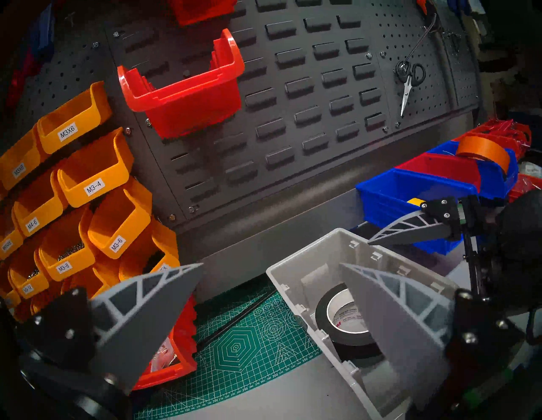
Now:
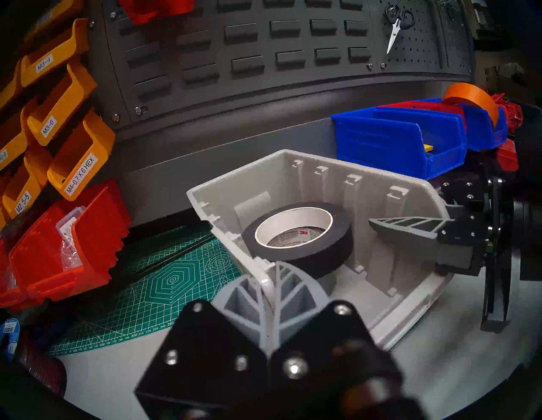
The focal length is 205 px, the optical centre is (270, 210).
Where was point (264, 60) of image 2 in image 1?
[293, 150]
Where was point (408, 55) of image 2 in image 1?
[420, 105]
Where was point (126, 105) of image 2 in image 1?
[181, 206]
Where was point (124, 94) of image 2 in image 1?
[177, 197]
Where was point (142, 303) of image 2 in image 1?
[214, 371]
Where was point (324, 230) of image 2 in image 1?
hidden
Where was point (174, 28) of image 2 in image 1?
[212, 133]
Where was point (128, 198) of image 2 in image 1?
hidden
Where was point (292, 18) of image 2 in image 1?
[313, 104]
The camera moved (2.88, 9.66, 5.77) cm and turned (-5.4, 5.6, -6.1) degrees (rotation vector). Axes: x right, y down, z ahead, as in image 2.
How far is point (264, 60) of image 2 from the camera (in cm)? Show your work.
Match in image 1: (293, 150)
Lens distortion: too large to triangulate
Estimated depth: about 30.1 cm
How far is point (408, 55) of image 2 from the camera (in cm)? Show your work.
Match in image 1: (420, 105)
Lens distortion: too large to triangulate
Estimated depth: about 37.6 cm
